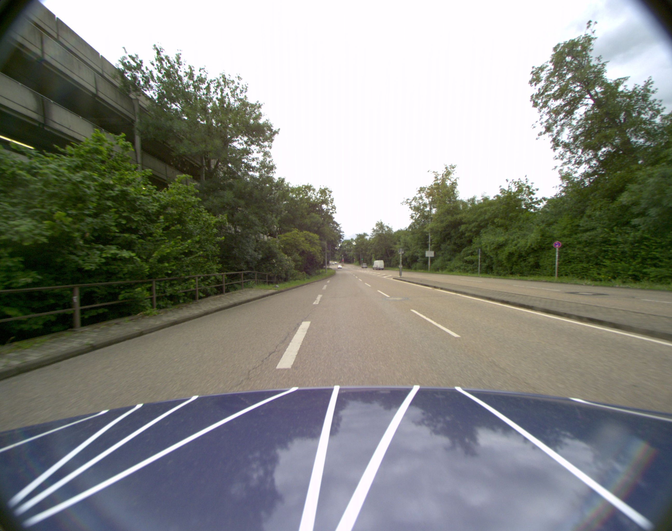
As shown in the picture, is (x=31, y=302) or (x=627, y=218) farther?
(x=627, y=218)

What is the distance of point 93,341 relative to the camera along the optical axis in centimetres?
508

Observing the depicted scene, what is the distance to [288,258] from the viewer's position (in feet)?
70.3

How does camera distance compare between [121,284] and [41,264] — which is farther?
[121,284]

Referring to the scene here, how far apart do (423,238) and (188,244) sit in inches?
1560

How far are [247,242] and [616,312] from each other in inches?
723

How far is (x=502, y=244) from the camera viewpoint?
70.0 ft

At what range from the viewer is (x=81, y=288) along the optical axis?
5874 mm

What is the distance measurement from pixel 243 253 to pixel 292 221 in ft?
55.0

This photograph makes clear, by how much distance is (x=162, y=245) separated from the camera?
8385mm

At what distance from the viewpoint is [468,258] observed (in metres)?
26.7

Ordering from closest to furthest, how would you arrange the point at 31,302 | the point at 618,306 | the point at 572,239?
the point at 31,302
the point at 618,306
the point at 572,239

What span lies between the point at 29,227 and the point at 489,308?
40.0 ft

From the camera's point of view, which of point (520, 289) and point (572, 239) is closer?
point (520, 289)

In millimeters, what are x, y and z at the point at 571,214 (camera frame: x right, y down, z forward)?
(17295, -3998, 17435)

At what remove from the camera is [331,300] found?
1097 centimetres

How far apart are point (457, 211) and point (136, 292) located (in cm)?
3441

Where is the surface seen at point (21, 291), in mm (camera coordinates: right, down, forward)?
(-5635, 419, 4210)

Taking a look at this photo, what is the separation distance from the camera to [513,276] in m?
22.4

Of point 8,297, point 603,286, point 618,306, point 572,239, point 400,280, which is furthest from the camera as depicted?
point 400,280

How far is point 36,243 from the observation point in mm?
4397

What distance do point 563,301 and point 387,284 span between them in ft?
34.5

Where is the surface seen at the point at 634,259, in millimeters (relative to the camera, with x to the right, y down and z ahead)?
(15703, -469, 12478)
